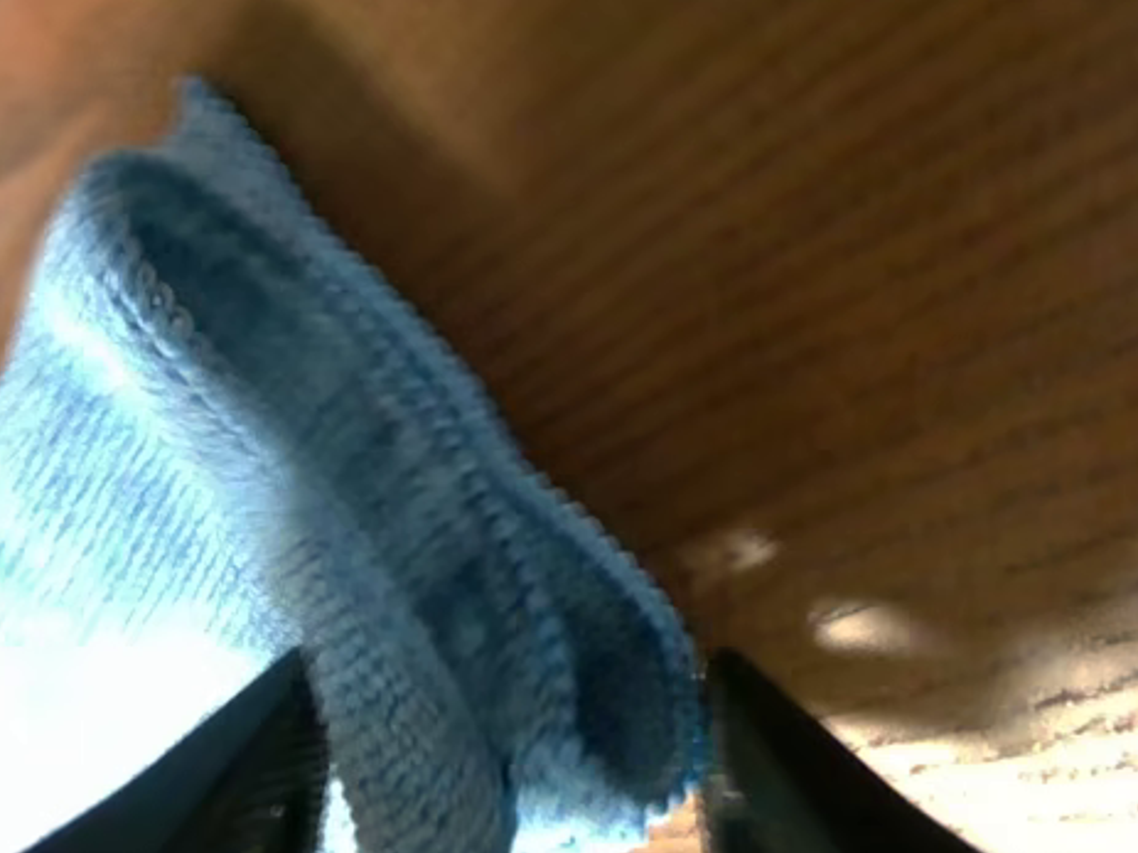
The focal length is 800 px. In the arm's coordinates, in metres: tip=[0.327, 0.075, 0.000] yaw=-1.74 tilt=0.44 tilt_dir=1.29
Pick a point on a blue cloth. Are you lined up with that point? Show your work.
Blue cloth: at (234, 485)
Where the gripper would land: (507, 709)
Error right in the picture ≈ -0.033 m
Error up in the picture ≈ 0.025 m
Picture right, in the arm's axes = (cos(yaw), sin(yaw)) = (cos(-1.74), sin(-1.74)) = (-0.168, -0.986)
Picture up, in the arm's axes = (-sin(yaw), cos(yaw)) = (0.986, -0.168)
Move = error right · picture right + error up · picture up = -0.033 · (-0.168, -0.986) + 0.025 · (0.986, -0.168) = (0.030, 0.028) m
Target = tip + move = (0.327, 0.075) + (0.030, 0.028) = (0.357, 0.103) m
Distance to move = √(0.030² + 0.028²) = 0.041 m
Lined up (within 0.02 m)? 0.041 ≥ 0.02, so no
